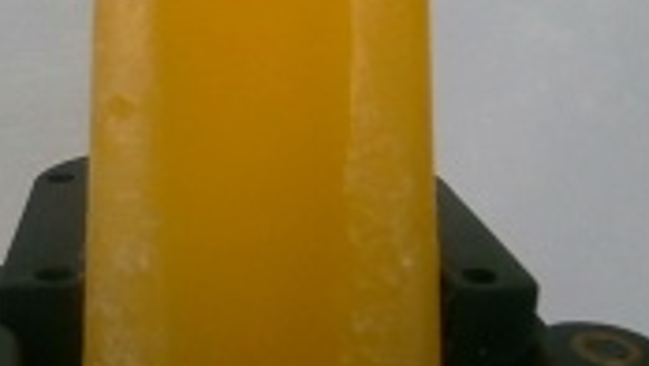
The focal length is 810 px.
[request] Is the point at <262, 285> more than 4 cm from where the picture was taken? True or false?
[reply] True
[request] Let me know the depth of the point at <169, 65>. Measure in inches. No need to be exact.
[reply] It's 3 in away.
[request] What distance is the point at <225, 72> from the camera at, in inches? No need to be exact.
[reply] Looks like 3 in.
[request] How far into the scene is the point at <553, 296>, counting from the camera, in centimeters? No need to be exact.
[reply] Somewhere near 18 cm.
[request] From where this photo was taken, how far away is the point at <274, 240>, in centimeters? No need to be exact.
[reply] Looks like 7 cm.
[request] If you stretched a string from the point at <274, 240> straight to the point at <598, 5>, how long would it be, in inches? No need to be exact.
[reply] The distance is about 6 in.
